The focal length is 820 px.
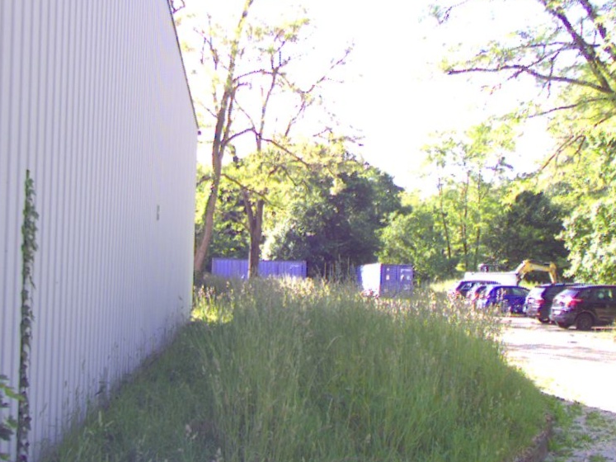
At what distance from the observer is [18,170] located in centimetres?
433

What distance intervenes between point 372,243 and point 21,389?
75.4 metres

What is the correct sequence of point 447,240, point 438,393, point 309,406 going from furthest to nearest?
point 447,240 > point 438,393 > point 309,406

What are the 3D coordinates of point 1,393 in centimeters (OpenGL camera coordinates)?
(-161, -82, -409)

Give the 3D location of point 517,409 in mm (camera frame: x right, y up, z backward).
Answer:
(1955, -1635, -7990)

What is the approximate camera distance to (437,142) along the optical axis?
75864 millimetres

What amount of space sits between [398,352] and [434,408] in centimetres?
78

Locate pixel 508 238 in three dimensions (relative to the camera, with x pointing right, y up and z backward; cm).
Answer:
(1733, -70, -7512)

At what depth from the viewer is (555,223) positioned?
2944 inches

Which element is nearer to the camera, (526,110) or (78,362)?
(78,362)

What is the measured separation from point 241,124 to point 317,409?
22.3m

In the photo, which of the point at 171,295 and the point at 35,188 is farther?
the point at 171,295

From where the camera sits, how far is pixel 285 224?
76828 millimetres

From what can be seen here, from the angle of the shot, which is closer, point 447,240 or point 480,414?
point 480,414

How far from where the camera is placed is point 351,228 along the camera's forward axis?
256ft

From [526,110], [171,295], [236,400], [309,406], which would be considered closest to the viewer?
[236,400]

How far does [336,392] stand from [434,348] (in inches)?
71.0

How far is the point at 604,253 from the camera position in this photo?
56.8 m

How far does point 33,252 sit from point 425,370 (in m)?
4.09

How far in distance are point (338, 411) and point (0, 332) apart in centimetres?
336

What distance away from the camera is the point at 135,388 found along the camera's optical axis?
22.0ft

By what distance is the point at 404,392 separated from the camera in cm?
678

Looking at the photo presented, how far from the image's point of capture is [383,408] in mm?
6241
